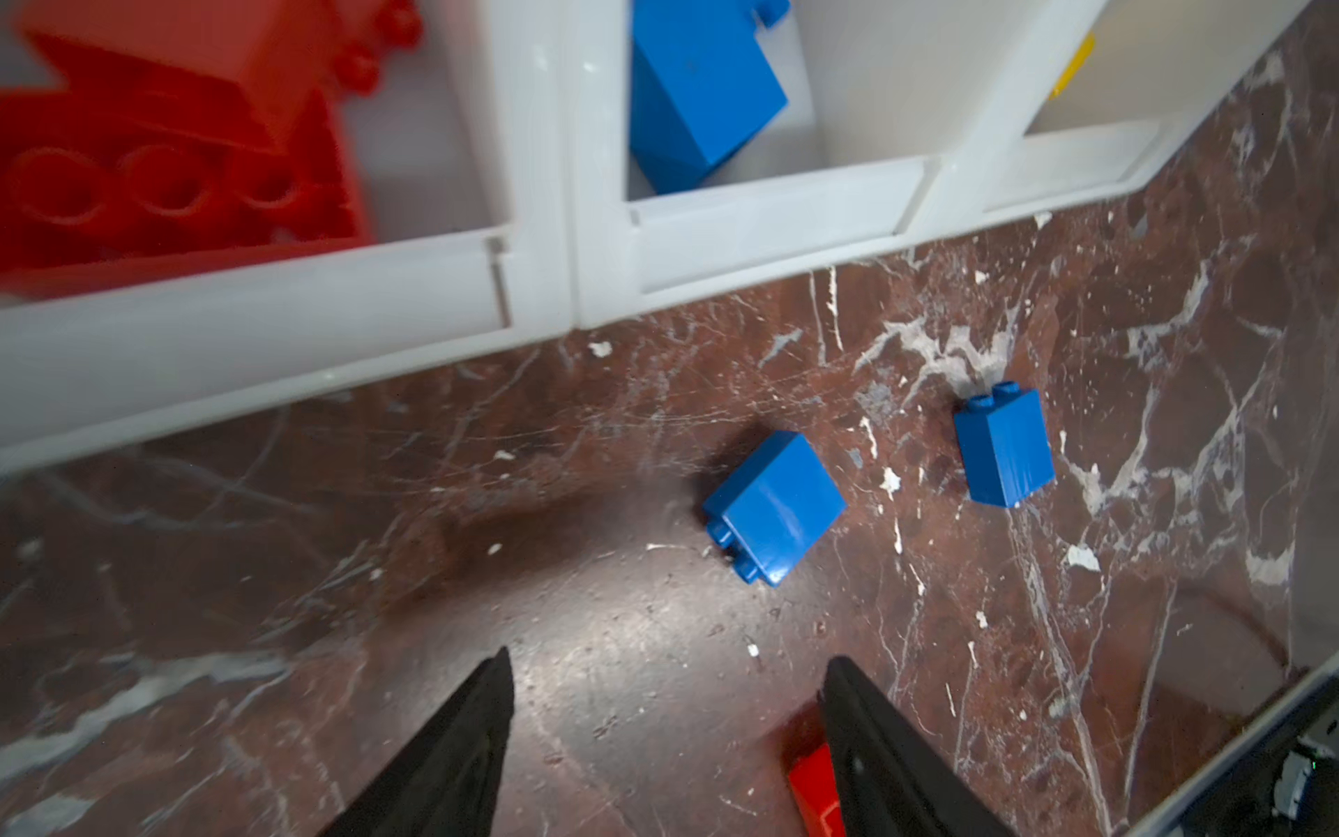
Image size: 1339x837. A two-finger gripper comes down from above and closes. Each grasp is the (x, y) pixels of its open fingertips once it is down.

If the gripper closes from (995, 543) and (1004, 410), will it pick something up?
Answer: No

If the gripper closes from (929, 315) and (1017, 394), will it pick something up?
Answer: No

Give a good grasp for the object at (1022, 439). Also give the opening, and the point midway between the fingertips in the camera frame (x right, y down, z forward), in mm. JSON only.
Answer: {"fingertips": [[997, 365], [1002, 511]], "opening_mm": 60, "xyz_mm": [147, 9, 206]}

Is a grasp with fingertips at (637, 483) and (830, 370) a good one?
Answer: No

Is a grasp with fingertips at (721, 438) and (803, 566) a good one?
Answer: Yes

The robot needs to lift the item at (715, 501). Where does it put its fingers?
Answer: [[720, 444], [803, 565]]

